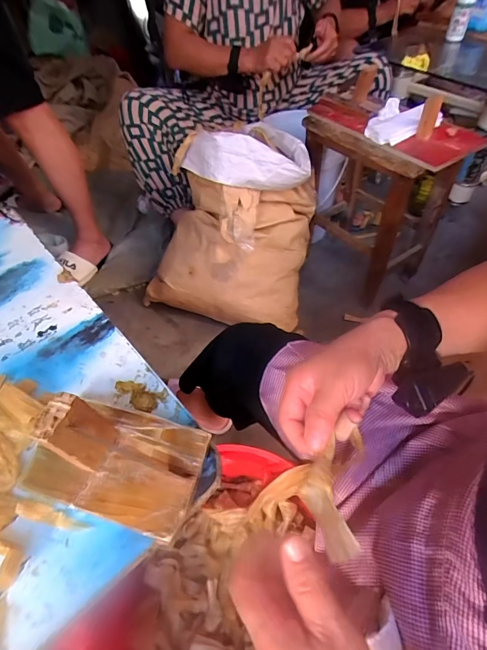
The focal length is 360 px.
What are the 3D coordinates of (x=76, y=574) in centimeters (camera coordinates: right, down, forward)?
(-12.8, 19.2, 28.0)

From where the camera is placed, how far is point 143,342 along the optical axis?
3.379ft

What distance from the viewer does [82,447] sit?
0.286 metres

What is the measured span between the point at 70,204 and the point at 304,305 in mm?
767

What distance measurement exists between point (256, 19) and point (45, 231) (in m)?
0.906

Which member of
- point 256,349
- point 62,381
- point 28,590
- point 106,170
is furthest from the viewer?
point 106,170

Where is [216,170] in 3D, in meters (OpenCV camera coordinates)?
(-0.061, -0.347, 0.816)

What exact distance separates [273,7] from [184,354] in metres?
1.011

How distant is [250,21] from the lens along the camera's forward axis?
41.17 inches

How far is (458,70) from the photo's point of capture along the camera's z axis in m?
1.212

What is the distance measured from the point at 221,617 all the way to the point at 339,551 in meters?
0.296

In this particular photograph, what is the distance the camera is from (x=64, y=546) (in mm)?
295

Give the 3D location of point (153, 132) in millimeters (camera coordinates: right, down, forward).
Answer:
(-254, -542, 1023)

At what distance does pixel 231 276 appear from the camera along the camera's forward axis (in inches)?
36.99

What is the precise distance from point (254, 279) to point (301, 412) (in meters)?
0.676

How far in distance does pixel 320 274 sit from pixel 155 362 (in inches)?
23.81

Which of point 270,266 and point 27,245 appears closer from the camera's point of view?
point 27,245

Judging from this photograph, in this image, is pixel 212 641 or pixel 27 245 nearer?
pixel 212 641

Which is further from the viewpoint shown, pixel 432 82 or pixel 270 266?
pixel 432 82

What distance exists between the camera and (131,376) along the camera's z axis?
1.286 ft

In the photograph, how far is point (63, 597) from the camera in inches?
10.70

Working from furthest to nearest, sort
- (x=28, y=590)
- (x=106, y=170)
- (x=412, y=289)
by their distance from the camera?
1. (x=106, y=170)
2. (x=412, y=289)
3. (x=28, y=590)

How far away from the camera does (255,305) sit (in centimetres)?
96.5
